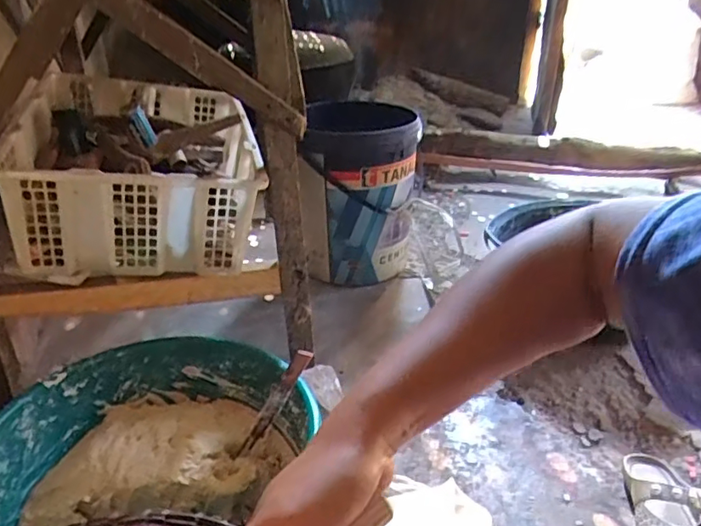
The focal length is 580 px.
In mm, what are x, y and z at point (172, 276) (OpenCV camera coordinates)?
(-277, 21, 896)

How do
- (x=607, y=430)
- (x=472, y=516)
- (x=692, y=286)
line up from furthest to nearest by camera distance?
(x=607, y=430) > (x=472, y=516) > (x=692, y=286)

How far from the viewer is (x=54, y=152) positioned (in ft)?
3.381

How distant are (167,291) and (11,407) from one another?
267 mm

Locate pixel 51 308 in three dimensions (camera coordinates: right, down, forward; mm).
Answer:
(-457, 69, 877)

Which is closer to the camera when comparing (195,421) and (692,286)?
(692,286)

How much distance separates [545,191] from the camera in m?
2.013

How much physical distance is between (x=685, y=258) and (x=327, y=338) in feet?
3.107

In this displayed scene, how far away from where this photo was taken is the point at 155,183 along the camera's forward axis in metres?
0.772

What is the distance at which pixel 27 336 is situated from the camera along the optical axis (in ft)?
3.611

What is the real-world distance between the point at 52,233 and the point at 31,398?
245 millimetres

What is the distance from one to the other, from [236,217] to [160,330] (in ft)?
1.924

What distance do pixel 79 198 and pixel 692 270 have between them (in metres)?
0.727

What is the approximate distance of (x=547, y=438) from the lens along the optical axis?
3.139 ft

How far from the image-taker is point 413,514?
781mm

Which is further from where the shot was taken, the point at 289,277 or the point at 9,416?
the point at 289,277

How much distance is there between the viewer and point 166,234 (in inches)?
33.17

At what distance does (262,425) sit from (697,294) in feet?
2.037

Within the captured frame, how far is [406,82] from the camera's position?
2.732 meters

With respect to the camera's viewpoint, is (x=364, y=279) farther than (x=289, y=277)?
Yes

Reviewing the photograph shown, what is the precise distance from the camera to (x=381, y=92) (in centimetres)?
286.7

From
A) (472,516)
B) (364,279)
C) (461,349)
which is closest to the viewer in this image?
(461,349)

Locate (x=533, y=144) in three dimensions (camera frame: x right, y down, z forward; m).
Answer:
(0.616, -0.401, 1.946)
